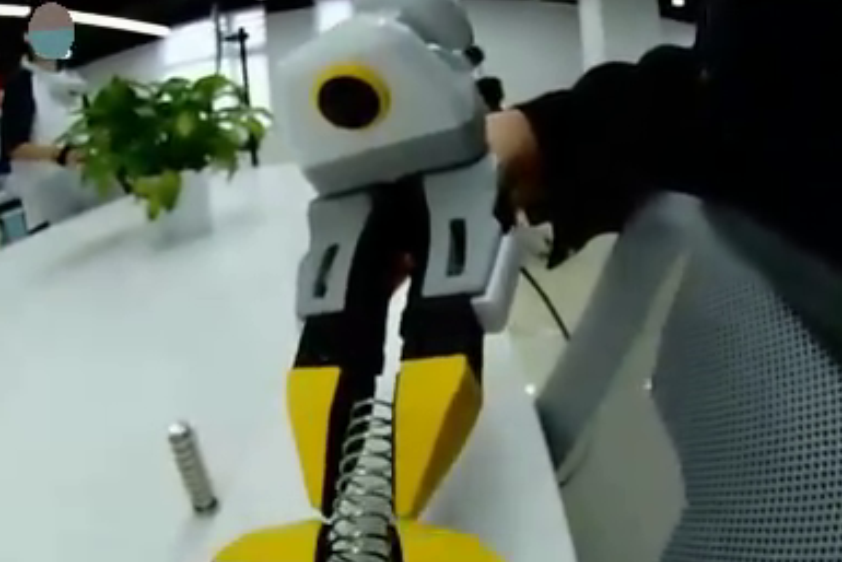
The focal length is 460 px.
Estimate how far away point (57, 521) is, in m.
0.209
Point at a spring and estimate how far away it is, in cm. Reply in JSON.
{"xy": [361, 512], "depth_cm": 11.7}
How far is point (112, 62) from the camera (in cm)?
469.9
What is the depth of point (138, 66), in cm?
473.4
